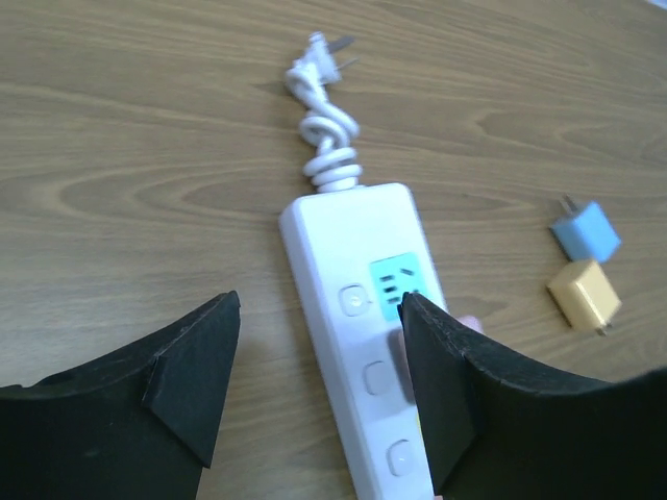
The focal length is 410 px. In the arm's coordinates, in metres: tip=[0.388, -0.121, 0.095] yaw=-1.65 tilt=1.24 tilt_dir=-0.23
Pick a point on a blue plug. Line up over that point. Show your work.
Blue plug: pixel (586, 231)
Going straight down, the gripper lands at: (262, 329)
Offset right in the image ≈ 0.253 m
Offset up in the image ≈ 0.088 m
Image right, in the arm's axes = (cos(yaw), sin(yaw)) = (cos(-1.65), sin(-1.65)) = (-0.079, -0.997)
Image up, in the arm's axes = (-sin(yaw), cos(yaw)) = (0.997, -0.079)
Move = offset right × image right + offset up × image up = 0.253 × (-0.079, -0.997) + 0.088 × (0.997, -0.079) = (0.068, -0.259) m
Target = tip + move = (0.388, -0.121) + (0.068, -0.259) = (0.456, -0.380) m
Distance to move = √(0.068² + (-0.259)²) = 0.268 m
Lined up before moving (within 0.02 m)? 0.268 ≥ 0.02, so no
